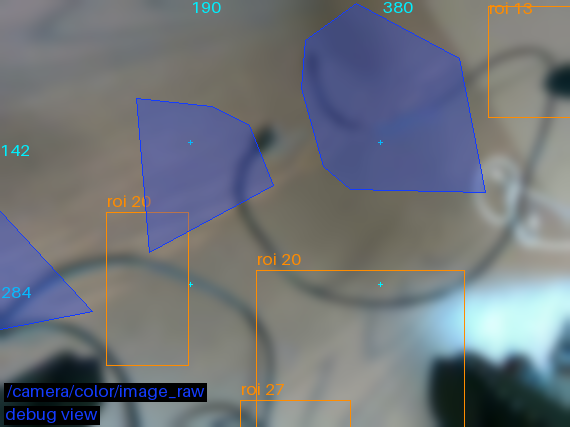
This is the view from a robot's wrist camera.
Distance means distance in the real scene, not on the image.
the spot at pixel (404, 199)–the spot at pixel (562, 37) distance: 16.0 inches.
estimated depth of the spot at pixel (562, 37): 28.7 inches.
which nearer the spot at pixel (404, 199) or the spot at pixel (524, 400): The spot at pixel (524, 400).
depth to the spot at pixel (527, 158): 33.5 inches.
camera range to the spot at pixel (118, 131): 16.5 inches.
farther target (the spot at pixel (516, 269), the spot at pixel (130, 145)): The spot at pixel (516, 269).
